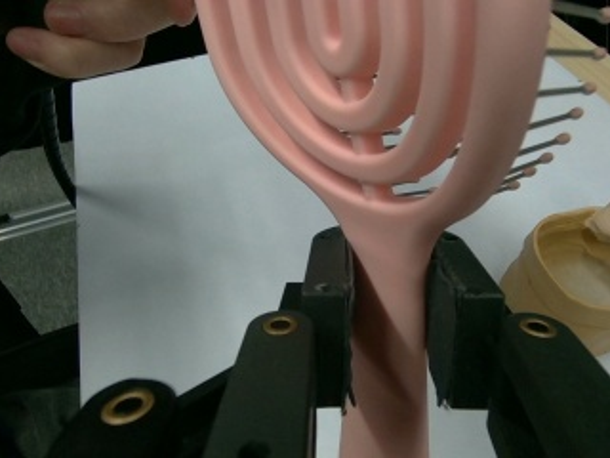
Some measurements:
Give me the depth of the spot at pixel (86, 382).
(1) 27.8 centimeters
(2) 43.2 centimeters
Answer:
(1) 27.8 centimeters
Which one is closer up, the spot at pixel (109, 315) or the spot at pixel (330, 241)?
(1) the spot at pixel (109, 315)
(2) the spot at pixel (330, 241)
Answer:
(2) the spot at pixel (330, 241)
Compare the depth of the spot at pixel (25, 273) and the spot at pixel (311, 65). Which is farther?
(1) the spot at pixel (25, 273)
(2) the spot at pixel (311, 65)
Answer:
(1) the spot at pixel (25, 273)
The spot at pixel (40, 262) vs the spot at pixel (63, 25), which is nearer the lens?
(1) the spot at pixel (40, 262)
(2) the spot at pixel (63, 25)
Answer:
(2) the spot at pixel (63, 25)
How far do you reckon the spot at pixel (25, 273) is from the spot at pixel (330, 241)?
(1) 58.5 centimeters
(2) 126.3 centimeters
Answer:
(2) 126.3 centimeters
